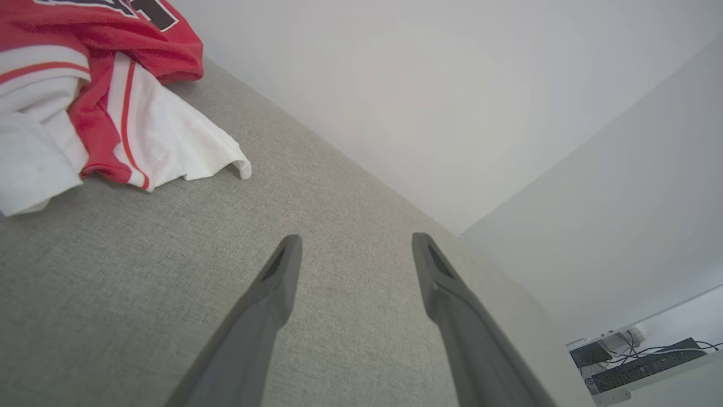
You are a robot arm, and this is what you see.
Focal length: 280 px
Looking through the camera, the spot at pixel <598, 84> is about 22.5 in away.
The distance between the camera and the spot at pixel <661, 38> comes out to 19.5 in.
Subtracting the depth of the spot at pixel <296, 203> from that of the spot at pixel <450, 207> gives 19.8 in.
In this image, the depth of the spot at pixel <87, 294> is roughly 5.5 in.
The spot at pixel <274, 79> and the spot at pixel <355, 302> differ in depth, and the closer of them is the spot at pixel <355, 302>.
